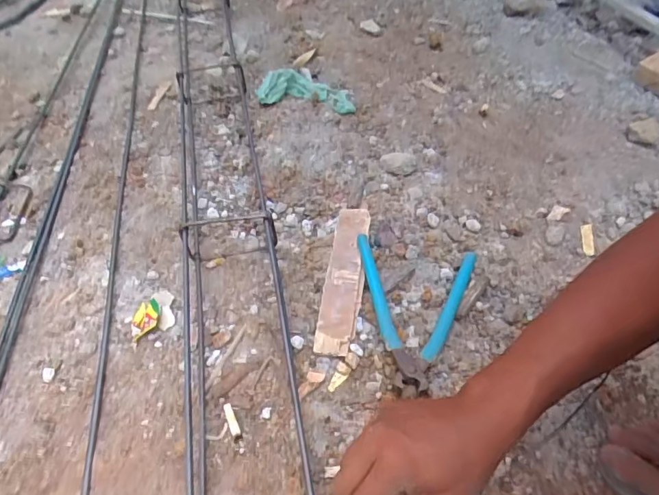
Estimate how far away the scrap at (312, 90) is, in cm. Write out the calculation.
Endpoints: (255, 93), (354, 104)
Real size ≈ 18.7 cm
Size in pixels = √((354 − 255)² + (104 − 93)²) = 100 px
Focal length ≈ 480 px
Distance from the camera = focal length × real size ÷ size in pixels = 480 × 18.7 ÷ 100 = 89.8 cm
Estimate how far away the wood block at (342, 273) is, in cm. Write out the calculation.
Endpoints: (356, 209), (331, 355)
Real size ≈ 19.1 cm
Size in pixels = √((356 − 331)² + (355 − 209)²) = 148 px
Distance from the camera = focal length × real size ÷ size in pixels = 480 × 19.1 ÷ 148 = 61.9 cm
